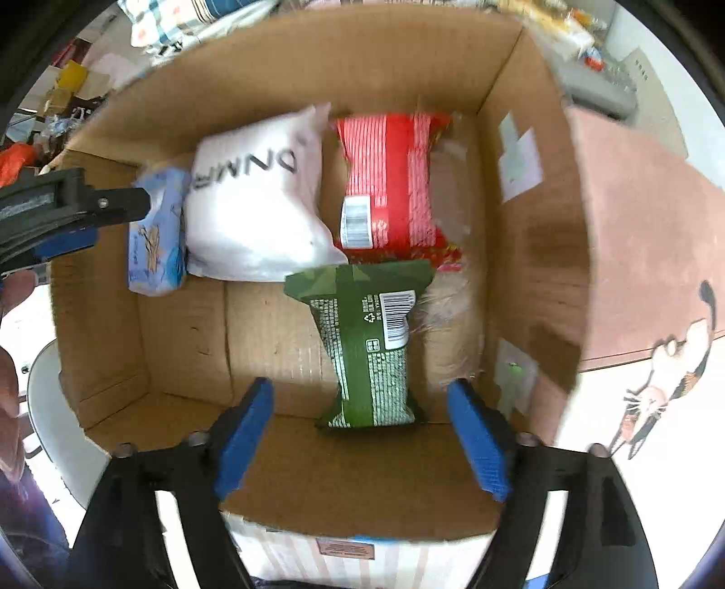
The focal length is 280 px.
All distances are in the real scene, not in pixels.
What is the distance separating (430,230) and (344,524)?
169 mm

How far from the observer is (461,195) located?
17.6 centimetres

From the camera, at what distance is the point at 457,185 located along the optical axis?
17.6cm

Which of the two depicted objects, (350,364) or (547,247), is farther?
(350,364)

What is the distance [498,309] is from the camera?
16.8 cm

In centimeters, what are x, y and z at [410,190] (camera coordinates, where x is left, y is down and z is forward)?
(-2.8, -6.6, 14.5)

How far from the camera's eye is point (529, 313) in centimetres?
12.6

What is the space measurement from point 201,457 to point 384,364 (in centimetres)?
10.5

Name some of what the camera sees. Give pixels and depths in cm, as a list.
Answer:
- cartoon bear (157,236): 17.9 cm
- open cardboard box (535,254): 11.8 cm
- red pack (390,181): 14.7 cm
- green pack (367,345): 14.7 cm
- white pillow pack (258,200): 14.3 cm

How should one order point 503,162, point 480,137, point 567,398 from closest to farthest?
point 567,398
point 503,162
point 480,137

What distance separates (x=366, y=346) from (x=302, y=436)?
3.94 inches

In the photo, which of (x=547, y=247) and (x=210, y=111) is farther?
(x=210, y=111)

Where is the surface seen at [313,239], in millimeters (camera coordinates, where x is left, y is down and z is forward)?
(26, -38, 153)

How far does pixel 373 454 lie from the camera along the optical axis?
0.174 m

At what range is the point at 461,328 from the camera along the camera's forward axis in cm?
19.3

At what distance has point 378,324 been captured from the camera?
0.477 ft

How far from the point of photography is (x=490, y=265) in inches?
6.95

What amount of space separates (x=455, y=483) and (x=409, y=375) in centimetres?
8.8
